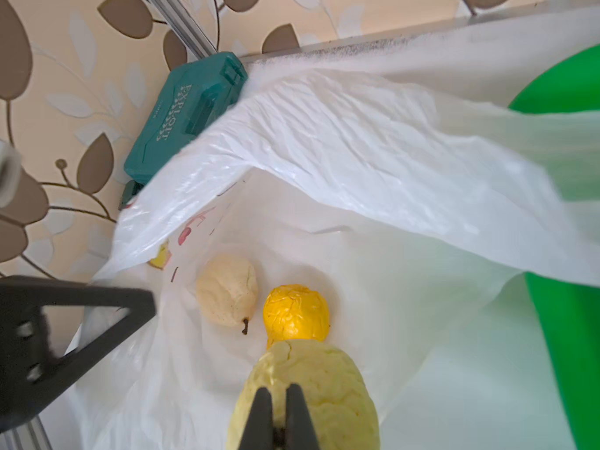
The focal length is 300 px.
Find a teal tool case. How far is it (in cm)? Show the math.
Pixel: (203, 85)
Opposite edges: (128, 156), (236, 57)
Apparent span = √((236 − 128)² + (156 − 57)²) = 147 px
Real span ≈ 27.1 cm
Depth = focal length × real span ÷ apparent span = 300 × 27.1 ÷ 147 = 55.3 cm
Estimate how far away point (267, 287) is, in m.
0.353
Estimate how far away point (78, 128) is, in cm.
53.6
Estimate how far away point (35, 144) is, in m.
0.495
